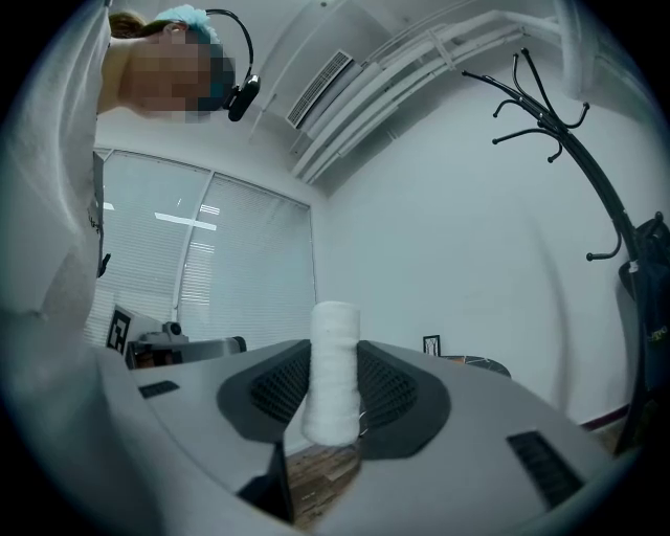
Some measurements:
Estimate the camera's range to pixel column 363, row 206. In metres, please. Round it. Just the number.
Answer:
1.6
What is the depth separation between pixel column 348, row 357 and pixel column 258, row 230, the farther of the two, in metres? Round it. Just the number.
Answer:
1.2
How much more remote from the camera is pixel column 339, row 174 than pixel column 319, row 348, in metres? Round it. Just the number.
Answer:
1.9
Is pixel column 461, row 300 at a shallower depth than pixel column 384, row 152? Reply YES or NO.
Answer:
YES.
